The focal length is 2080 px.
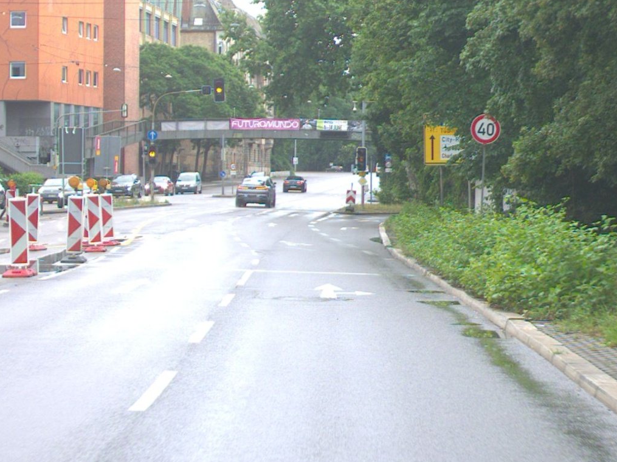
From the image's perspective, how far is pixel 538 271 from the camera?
23.4 meters

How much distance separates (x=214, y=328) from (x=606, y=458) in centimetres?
1048

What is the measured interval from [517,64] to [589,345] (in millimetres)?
20446

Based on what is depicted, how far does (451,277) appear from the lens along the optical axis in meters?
36.0

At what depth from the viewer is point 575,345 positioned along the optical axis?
19159 mm

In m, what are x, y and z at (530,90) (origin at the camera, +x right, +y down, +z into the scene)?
(4.09, -2.58, 38.30)

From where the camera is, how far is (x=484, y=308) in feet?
87.5

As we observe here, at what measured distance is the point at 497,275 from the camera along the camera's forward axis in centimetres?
2696

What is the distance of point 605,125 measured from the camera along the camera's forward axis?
31.0 meters

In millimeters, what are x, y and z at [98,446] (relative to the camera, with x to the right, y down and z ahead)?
(-1213, 1240, 12114)

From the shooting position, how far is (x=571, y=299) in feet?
72.9

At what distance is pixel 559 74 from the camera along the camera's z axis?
32.3m

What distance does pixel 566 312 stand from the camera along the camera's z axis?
73.0 feet

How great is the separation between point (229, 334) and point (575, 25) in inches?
431

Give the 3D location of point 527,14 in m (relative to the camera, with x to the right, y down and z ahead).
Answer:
(3.75, -3.70, 35.54)
